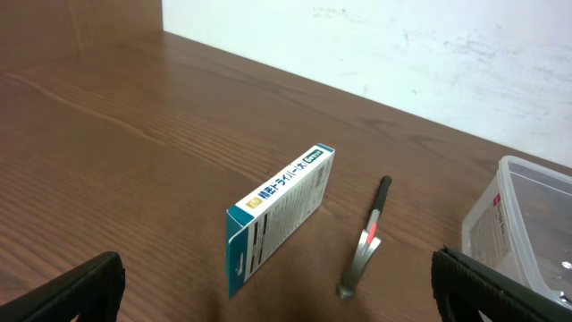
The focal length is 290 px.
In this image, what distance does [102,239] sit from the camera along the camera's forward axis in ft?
0.841

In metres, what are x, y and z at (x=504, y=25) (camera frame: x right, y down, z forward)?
(0.343, -0.216, 0.454)

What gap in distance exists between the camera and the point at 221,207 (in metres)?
0.309

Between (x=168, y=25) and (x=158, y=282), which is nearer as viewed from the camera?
(x=158, y=282)

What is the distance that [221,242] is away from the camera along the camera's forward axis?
27.6 cm

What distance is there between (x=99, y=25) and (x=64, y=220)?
0.443 meters

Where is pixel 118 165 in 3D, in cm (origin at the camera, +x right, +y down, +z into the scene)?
(-19.3, 0.4, 32.9)

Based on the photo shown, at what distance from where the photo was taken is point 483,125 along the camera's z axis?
0.548 metres

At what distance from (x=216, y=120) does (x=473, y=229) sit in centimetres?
35.9

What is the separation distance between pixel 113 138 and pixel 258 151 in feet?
0.603

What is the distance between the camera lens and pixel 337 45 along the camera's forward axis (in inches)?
22.33

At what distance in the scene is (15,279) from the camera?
0.717 feet

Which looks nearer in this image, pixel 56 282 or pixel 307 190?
pixel 56 282

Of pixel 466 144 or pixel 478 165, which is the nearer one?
pixel 478 165

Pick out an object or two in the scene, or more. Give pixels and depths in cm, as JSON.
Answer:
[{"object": "box", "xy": [278, 215], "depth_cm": 24.0}]

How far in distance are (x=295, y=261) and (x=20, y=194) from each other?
27.2cm

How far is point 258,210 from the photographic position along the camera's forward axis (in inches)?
8.36

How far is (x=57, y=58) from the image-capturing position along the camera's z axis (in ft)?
1.610
